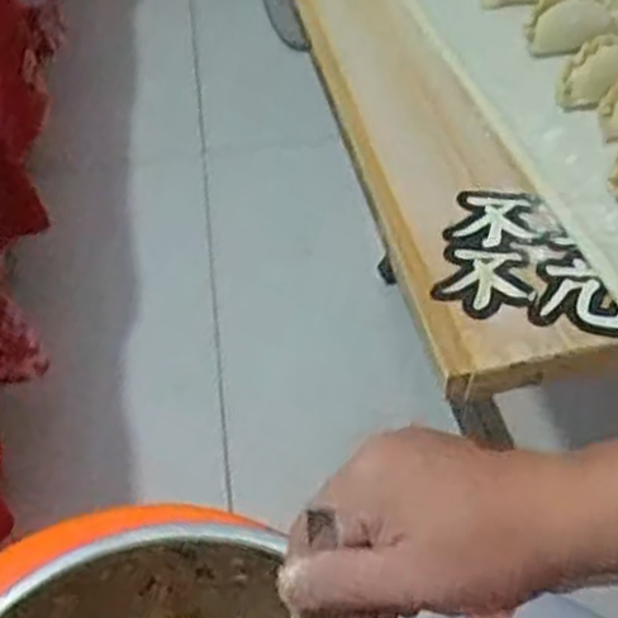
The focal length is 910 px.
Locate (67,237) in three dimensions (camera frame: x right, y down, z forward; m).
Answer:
(-0.349, -0.104, 1.332)

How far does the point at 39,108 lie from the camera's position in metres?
1.21

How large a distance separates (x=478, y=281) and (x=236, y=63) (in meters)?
0.98

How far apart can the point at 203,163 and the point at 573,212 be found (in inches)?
38.10

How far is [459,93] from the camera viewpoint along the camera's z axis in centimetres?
42.4

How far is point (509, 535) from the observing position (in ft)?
1.02

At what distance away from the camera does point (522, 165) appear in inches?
15.41

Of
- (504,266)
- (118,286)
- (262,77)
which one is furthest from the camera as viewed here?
(118,286)

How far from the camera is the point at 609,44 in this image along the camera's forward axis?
1.374 feet

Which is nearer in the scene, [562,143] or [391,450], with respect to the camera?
[391,450]

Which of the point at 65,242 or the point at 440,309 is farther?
the point at 65,242

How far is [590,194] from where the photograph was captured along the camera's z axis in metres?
0.37

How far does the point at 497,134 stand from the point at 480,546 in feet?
0.61

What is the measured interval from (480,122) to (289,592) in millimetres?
220

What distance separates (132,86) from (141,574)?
122.2cm

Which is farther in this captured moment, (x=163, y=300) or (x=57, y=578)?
(x=163, y=300)

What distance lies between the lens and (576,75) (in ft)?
1.36

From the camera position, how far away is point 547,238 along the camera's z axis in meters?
0.36

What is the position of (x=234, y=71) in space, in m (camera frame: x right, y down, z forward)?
(-0.103, -0.330, 1.260)

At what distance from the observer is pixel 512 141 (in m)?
0.40

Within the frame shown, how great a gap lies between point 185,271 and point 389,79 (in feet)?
3.12

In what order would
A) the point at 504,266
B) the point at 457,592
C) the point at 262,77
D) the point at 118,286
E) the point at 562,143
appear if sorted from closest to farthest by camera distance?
the point at 457,592 → the point at 504,266 → the point at 562,143 → the point at 262,77 → the point at 118,286

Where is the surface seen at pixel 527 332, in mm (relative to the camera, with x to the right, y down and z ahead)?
(79, 8, 329)
